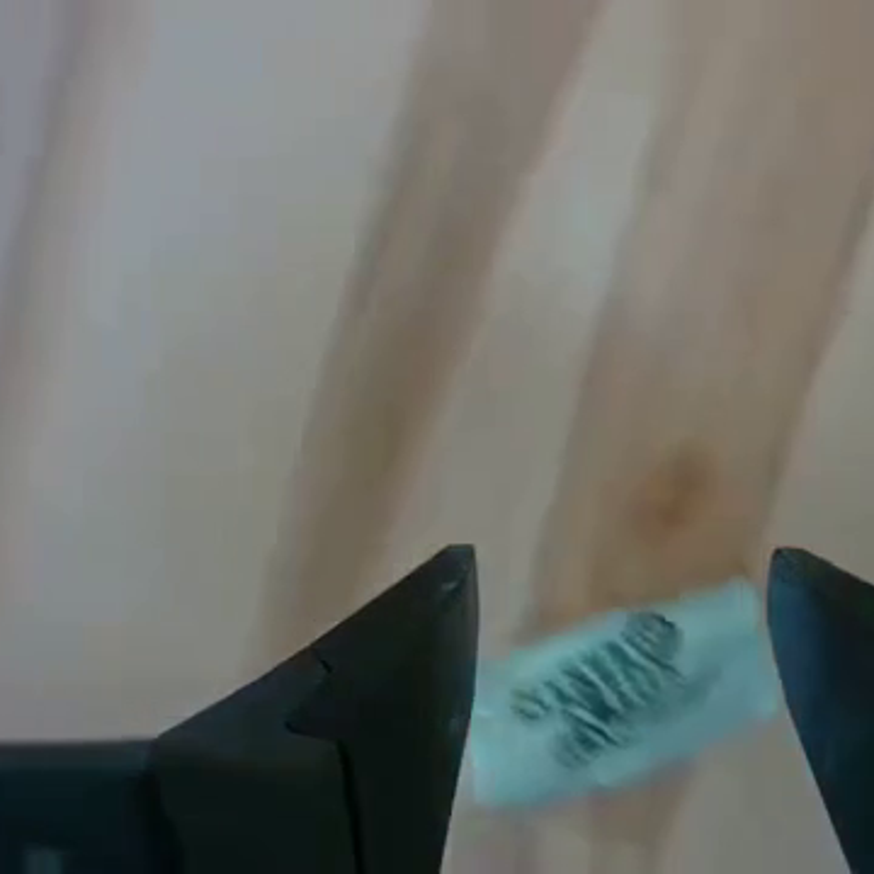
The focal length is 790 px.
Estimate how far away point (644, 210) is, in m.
0.14
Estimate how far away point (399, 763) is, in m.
0.07
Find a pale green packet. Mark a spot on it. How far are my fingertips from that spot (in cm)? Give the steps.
Where the fingertips would meet: at (628, 581), depth ≈ 11.0 cm
Pale green packet: at (605, 702), depth ≈ 14.5 cm
Ahead = object depth − fingertip depth = 14.5 − 11.0 = 3.5 cm
Right of the fingertips ≈ -0.1 cm
Down from the fingertips ≈ 2.9 cm
Total distance = √(ahead² + right² + down²) = √(3.5² + (-0.1)² + 2.9²) = 4.5 cm
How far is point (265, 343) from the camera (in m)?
0.14
